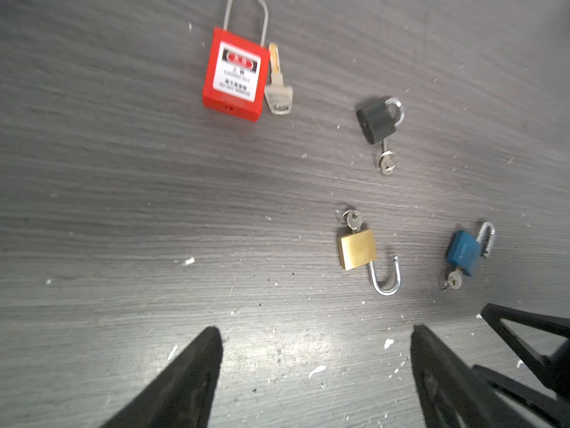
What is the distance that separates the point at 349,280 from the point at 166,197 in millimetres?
159

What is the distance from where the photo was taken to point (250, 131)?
0.618 feet

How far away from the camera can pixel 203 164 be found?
180 millimetres

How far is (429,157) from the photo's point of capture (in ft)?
0.788

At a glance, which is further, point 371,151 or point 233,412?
point 371,151

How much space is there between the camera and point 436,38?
0.799 feet

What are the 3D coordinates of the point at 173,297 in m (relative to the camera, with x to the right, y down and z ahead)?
(-0.074, 0.053, 0.176)

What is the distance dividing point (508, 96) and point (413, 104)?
0.174 meters

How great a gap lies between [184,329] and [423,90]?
30.2cm

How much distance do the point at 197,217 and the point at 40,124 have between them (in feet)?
0.319

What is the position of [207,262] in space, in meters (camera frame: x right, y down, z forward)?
(-0.054, 0.032, 0.181)

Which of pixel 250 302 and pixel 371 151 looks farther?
pixel 371 151

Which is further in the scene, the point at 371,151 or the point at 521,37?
the point at 521,37

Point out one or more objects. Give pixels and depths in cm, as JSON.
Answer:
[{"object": "black padlock", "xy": [377, 120], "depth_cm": 20.7}, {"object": "red padlock", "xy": [234, 74], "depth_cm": 16.5}, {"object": "loose key", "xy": [277, 93], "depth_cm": 19.2}]

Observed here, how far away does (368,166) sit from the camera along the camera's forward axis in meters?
0.218

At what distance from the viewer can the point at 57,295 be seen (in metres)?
0.160

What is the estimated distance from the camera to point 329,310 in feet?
0.683

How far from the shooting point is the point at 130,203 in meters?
0.168
